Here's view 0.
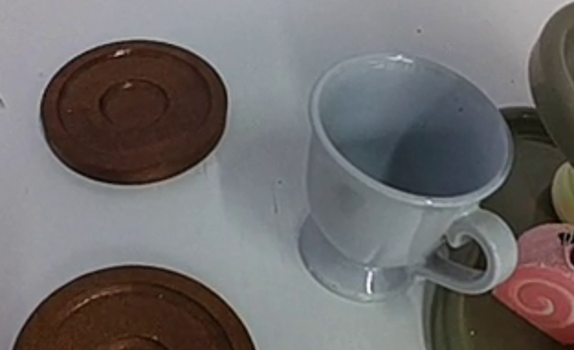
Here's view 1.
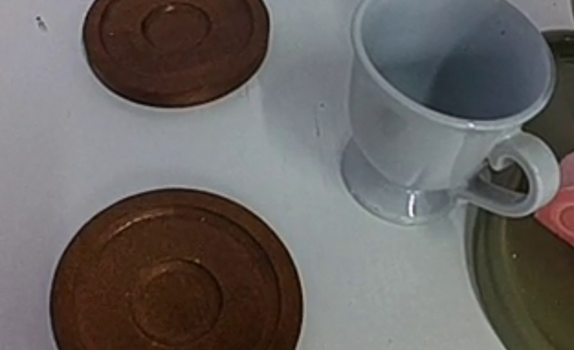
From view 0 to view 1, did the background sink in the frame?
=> no
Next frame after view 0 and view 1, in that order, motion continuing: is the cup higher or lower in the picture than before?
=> higher
